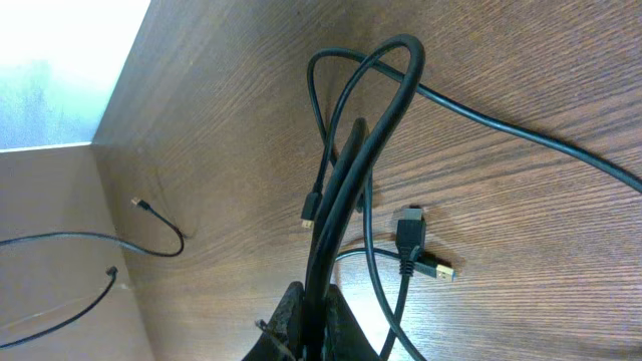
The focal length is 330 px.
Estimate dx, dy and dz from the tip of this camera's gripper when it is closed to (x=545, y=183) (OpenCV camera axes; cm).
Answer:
(13.7, -3.3, 10.1)

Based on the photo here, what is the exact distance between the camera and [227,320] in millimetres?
529

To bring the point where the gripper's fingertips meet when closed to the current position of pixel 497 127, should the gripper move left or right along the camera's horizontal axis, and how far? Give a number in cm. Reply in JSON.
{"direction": "right", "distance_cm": 11.3}

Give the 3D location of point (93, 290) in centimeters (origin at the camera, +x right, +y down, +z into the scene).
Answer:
(-59.4, 29.2, 85.4)

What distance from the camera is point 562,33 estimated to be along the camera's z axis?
17.8 centimetres

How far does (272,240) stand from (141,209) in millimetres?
470

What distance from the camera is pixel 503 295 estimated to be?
0.224 meters

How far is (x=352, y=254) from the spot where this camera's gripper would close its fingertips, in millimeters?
218

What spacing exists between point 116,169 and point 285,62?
675mm

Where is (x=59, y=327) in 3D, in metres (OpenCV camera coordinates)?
(-0.634, 0.362, 0.790)

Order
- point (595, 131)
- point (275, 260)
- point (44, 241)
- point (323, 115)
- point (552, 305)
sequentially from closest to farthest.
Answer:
1. point (595, 131)
2. point (552, 305)
3. point (323, 115)
4. point (275, 260)
5. point (44, 241)

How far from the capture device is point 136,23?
1.808 feet

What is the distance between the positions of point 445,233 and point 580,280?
0.082 metres

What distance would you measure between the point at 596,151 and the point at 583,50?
0.055 metres

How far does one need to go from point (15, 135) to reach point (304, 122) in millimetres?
843

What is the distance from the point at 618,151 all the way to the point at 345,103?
18.5 cm

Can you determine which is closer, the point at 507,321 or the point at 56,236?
the point at 507,321

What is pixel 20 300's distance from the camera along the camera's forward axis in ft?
2.493

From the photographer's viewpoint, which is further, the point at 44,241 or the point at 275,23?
the point at 44,241

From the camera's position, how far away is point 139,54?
1.902ft

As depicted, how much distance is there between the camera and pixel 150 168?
0.642 metres

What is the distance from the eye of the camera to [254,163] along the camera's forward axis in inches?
15.64

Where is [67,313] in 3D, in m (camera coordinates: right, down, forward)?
(-0.627, 0.334, 0.807)

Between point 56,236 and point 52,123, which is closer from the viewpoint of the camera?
point 52,123

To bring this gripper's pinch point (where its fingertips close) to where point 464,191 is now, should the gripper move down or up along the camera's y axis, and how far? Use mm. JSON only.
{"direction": "up", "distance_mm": 27}

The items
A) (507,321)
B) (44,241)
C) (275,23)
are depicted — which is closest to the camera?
(507,321)

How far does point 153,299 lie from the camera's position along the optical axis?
2.564 ft
